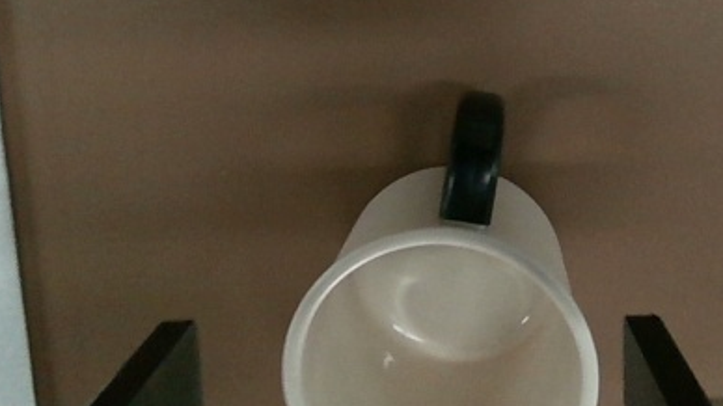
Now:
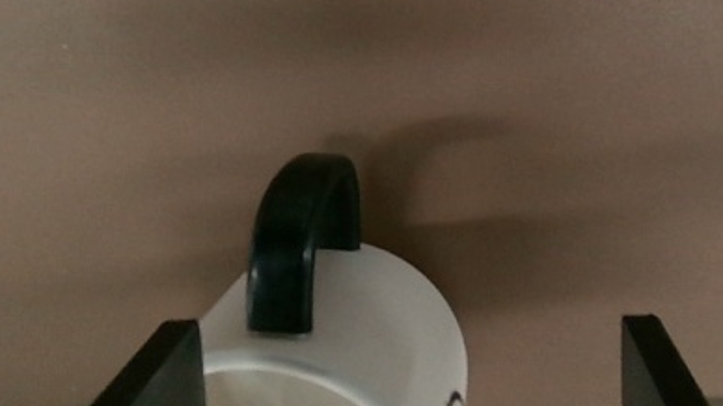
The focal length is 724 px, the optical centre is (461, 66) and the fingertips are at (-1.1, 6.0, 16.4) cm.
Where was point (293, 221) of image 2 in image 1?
[480, 142]
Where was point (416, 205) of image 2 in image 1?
[535, 146]
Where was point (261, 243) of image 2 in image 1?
[459, 156]
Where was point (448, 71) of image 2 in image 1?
[574, 38]
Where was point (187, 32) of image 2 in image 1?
out of view
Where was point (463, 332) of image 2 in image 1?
[564, 258]
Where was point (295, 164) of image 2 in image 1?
[471, 97]
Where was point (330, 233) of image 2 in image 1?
[498, 157]
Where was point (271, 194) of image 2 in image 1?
[460, 117]
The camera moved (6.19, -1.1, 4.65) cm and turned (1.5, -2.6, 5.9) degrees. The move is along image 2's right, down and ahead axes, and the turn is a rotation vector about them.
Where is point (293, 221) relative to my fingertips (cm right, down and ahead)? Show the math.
In image 1: (480, 142)
Lens distortion: small
With the camera's turn undone = (480, 142) rotated by (-1.5, 2.6, -5.9) degrees = (522, 157)
Shift in x = 522 - 293 = 229 px
Pixels from centre = 522 - 461 = 61 px
Depth = (focal length × move right - pixels from centre × move ahead) / shift = (724 × 6.19 - 61 × 4.65) / 229 = (4481.56 - 283.65) / 229 = 4197.91 / 229 = 18.3 cm
Right of the camera = (x - centre x) × depth / focal length = (293 - 461) × 18.3 / 724 = -4.2 cm
Down from the camera = (y - centre y) × depth / focal length = (221 - 66) × 18.3 / 724 = 3.9 cm
From the fingertips = (right, down, depth) - fingertips = (-4.2, 3.9, 18.3) - (-1.1, 6.0, 16.4) = (-3.1, -2.1, 1.9) cm
Would the fingertips close on that exact spot? no
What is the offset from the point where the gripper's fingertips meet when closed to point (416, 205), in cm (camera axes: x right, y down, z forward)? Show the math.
In image 1: (535, 146)
Lens distortion: small
With the camera's turn undone = (535, 146) rotated by (-1.5, 2.6, -5.9) degrees = (578, 156)
Shift in x = 578 - 416 = 162 px
Pixels from centre = 578 - 461 = 117 px
Depth = (focal length × move right - pixels from centre × move ahead) / shift = (724 × 6.19 - 117 × 4.65) / 162 = (4481.56 - 544.05) / 162 = 3937.51 / 162 = 24.3 cm
Right of the camera = (x - centre x) × depth / focal length = (416 - 461) × 24.3 / 724 = -1.5 cm
Down from the camera = (y - centre y) × depth / focal length = (205 - 66) × 24.3 / 724 = 4.7 cm
From the fingertips = (right, down, depth) - fingertips = (-1.5, 4.7, 24.3) - (-1.1, 6.0, 16.4) = (-0.4, -1.3, 7.9) cm
Would the fingertips close on that exact spot? no
